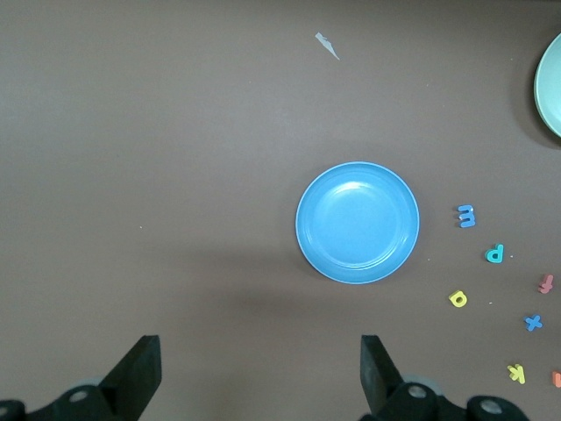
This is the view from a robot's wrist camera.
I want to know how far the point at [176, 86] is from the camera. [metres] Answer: around 0.550 metres
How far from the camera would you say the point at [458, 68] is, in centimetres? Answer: around 53.9 centimetres
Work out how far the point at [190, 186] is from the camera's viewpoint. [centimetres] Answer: around 56.6 centimetres
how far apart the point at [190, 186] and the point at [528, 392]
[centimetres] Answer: around 68.3 centimetres
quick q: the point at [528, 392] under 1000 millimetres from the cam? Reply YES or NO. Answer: YES
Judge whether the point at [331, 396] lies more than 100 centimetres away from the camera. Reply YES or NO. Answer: NO
